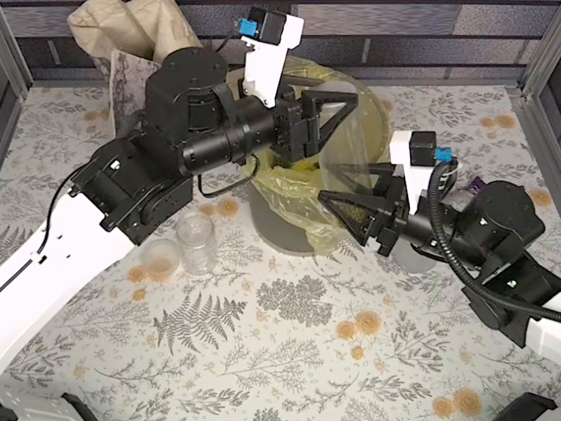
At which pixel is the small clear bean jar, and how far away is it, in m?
(200, 253), 0.939 m
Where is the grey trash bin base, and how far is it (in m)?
(289, 233), 0.719 m
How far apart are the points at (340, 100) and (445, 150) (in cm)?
13.0
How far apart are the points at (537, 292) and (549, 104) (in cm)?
80.4
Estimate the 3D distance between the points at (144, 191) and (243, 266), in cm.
54.7
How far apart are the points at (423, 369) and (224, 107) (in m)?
0.63
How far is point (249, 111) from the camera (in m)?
0.52
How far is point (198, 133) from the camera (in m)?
0.47
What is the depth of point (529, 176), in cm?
107.2
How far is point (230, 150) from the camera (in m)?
0.51
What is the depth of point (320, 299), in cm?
91.3
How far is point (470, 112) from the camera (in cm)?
118.9
